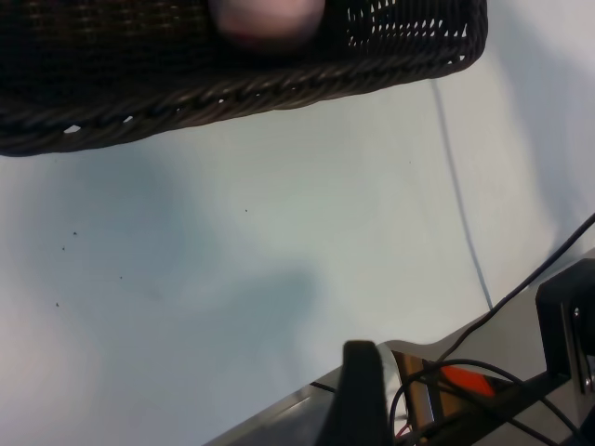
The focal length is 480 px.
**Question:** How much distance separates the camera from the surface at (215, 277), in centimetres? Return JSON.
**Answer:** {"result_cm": 28.8}

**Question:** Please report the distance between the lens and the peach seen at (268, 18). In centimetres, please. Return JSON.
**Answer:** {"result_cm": 25.8}

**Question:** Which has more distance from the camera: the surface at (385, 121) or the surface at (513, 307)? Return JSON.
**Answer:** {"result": "surface at (513, 307)"}

